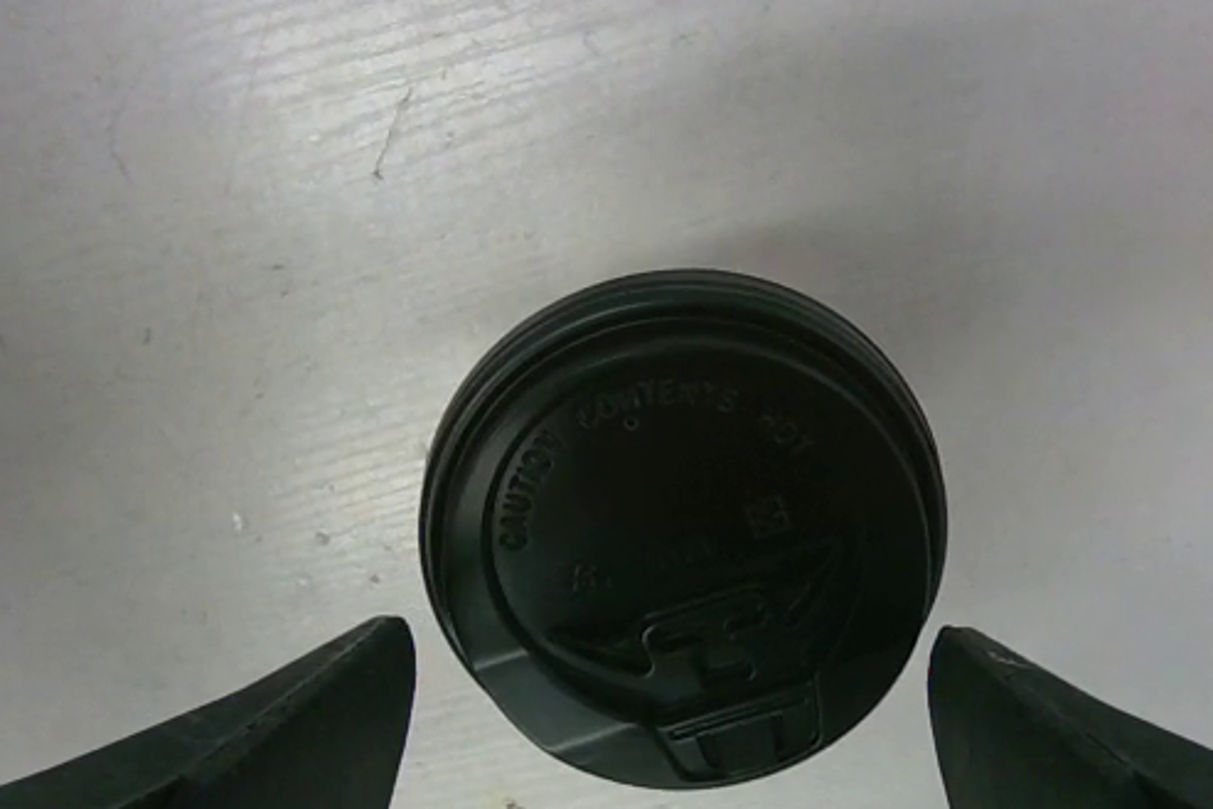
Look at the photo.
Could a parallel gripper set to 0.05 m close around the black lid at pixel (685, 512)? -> No
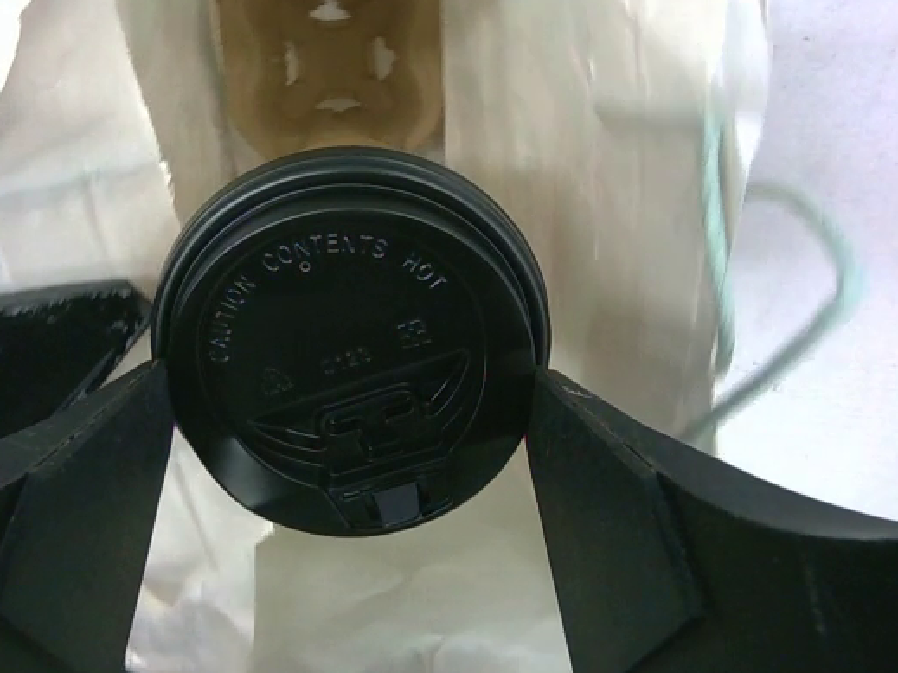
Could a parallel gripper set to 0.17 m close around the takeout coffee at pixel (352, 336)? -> Yes
